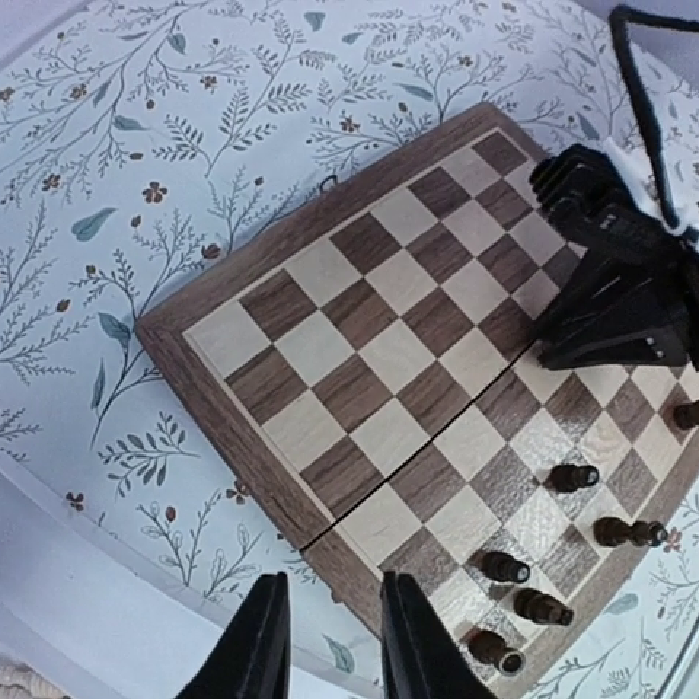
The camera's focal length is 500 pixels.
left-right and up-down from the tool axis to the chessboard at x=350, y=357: 0.3 inches right and 1.1 inches down.
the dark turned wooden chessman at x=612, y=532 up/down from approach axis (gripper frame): 3.9 inches down.
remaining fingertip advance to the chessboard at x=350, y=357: 6.4 inches.
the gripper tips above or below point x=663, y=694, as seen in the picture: Above.
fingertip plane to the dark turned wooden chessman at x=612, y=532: 3.8 inches.
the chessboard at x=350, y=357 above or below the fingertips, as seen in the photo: Above.
